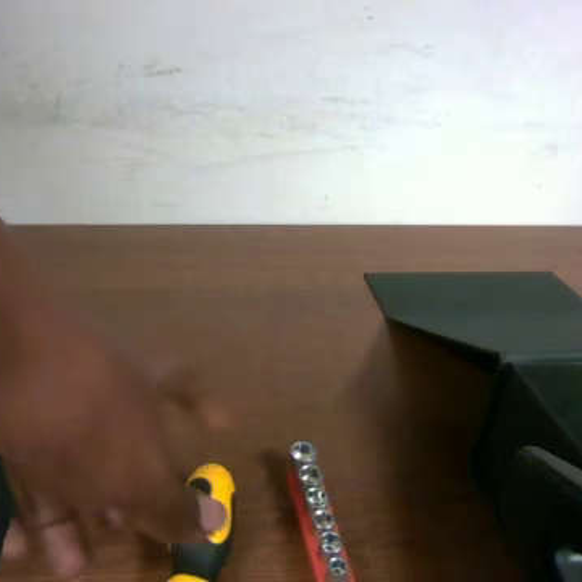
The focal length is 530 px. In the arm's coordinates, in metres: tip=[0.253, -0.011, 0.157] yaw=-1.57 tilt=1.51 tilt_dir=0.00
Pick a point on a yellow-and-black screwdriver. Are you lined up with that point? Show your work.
Yellow-and-black screwdriver: at (201, 556)
Going straight down, the gripper lands: below the picture
Offset right in the picture ≈ -0.022 m
Offset up in the picture ≈ 0.088 m
Picture right, in the arm's axes = (cos(yaw), sin(yaw)) = (cos(-1.57), sin(-1.57)) = (0.001, -1.000)
Picture up, in the arm's axes = (-sin(yaw), cos(yaw)) = (1.000, 0.001)
Move = offset right × picture right + offset up × picture up = -0.022 × (0.001, -1.000) + 0.088 × (1.000, 0.001) = (0.088, 0.022) m
New position = tip + move = (0.253, -0.011) + (0.088, 0.022) = (0.341, 0.011) m
Length of the move = √(0.088² + 0.022²) = 0.091 m
Lined up (within 0.02 m)? 0.091 ≥ 0.02, so no
